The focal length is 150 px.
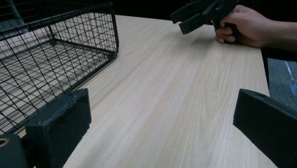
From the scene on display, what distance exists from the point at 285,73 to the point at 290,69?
9.5cm

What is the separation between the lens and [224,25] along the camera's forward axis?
317mm

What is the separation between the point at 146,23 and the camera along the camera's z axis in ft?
1.549

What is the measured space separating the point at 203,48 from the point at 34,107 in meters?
0.315

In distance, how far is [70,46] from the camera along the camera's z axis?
35.4 centimetres

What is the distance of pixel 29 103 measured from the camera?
0.208m

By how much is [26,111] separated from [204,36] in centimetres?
38.4

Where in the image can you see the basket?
(45, 60)

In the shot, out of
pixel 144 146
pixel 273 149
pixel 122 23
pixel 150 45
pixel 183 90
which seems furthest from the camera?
pixel 122 23

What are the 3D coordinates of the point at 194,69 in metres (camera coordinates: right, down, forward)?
(0.081, -0.025, 0.265)

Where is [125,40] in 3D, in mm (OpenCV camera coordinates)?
(-57, -107, 378)

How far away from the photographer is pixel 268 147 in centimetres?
7.1

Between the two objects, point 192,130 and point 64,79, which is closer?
point 192,130

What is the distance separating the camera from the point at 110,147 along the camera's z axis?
157 millimetres

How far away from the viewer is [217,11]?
0.840 ft

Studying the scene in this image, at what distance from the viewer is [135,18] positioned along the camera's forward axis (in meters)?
0.525

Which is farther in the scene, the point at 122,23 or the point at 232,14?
the point at 122,23

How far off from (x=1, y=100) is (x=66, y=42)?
200mm
